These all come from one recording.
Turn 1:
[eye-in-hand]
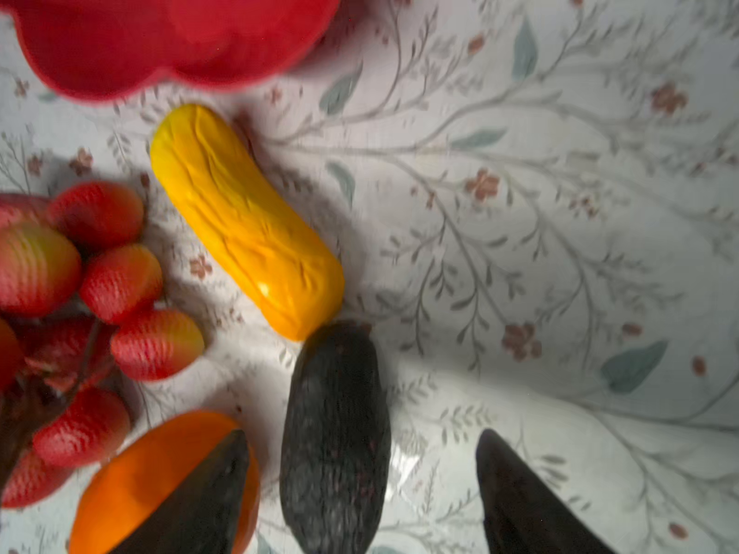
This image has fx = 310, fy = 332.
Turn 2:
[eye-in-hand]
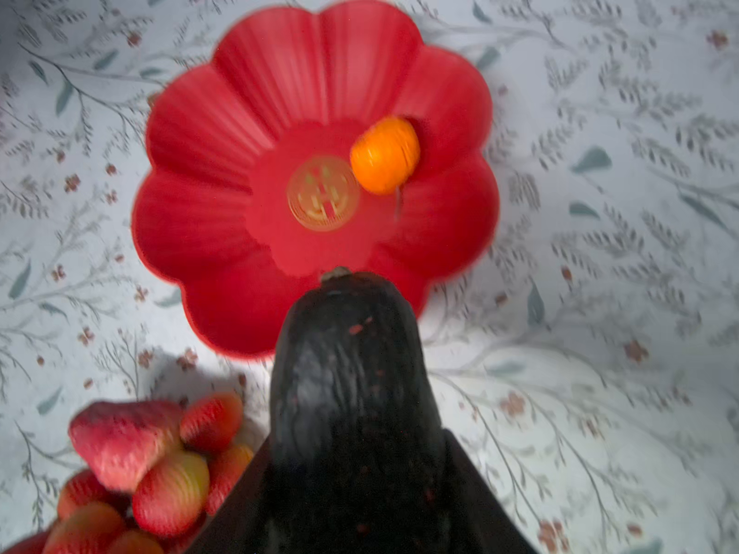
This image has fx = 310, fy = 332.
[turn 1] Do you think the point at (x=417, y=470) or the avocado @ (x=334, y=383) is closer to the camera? the avocado @ (x=334, y=383)
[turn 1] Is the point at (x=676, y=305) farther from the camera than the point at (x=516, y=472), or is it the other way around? the point at (x=676, y=305)
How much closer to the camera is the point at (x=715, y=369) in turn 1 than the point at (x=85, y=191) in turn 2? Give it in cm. 13.2 cm
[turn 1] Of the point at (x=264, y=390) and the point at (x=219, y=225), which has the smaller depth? the point at (x=219, y=225)
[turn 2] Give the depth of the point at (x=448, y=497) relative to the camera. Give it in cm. 7.6 cm
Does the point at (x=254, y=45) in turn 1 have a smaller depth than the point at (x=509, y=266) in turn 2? yes
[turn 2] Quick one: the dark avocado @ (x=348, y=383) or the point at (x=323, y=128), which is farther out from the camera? the point at (x=323, y=128)
